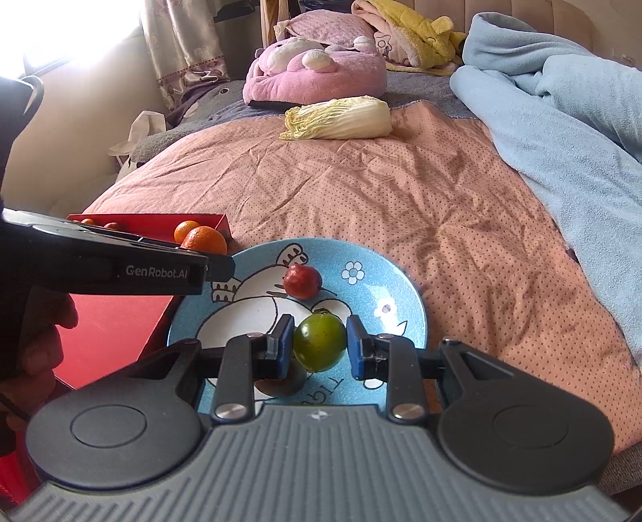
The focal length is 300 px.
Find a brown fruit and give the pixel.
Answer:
(280,383)

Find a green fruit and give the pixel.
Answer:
[319, 341]

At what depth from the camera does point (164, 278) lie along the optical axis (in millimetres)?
119

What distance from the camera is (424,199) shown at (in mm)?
354

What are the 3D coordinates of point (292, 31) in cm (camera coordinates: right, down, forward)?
(-12.2, -98.6, 107.9)

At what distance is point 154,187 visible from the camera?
470 millimetres

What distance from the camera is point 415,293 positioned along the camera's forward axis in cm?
22.8

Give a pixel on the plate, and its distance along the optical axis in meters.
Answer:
(401, 297), 0.240 meters

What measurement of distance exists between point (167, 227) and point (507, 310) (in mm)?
396

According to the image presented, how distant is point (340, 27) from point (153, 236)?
1.198 meters

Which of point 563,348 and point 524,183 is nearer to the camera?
point 563,348

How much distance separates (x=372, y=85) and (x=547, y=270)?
0.541 metres

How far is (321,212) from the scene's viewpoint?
0.363 metres

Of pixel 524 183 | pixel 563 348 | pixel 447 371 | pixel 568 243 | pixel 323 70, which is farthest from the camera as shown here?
pixel 323 70

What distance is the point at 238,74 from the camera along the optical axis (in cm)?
156.3

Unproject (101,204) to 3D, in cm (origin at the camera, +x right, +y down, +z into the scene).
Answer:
(-42.2, -9.0, 46.4)

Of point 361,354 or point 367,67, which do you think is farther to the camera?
point 367,67

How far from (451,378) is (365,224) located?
25.8cm

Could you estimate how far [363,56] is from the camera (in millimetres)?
604

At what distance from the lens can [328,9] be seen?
3.884 ft

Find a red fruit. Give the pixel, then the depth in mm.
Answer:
(302, 281), 260 mm
